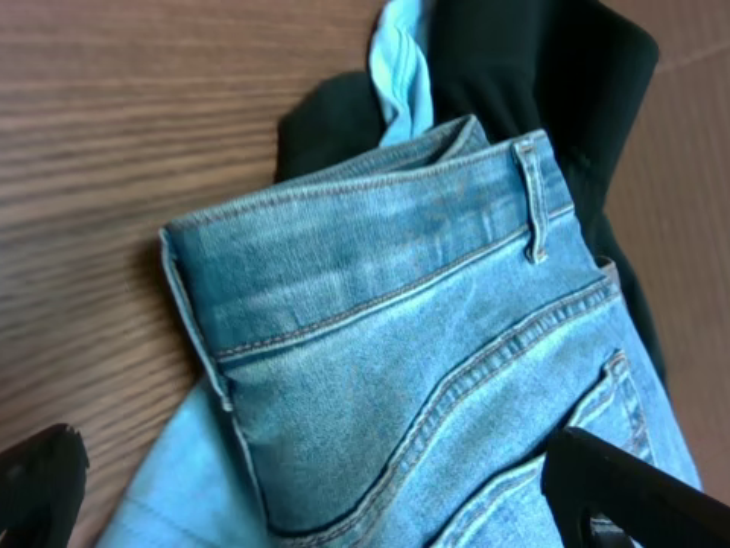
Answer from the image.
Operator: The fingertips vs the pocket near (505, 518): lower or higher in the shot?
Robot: Higher
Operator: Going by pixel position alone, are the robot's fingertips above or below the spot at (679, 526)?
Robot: Above
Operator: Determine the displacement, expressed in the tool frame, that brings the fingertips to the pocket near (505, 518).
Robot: 0.061 m to the right, 0.066 m down, 0.039 m forward
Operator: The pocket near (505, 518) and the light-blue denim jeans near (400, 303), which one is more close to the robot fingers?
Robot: The light-blue denim jeans
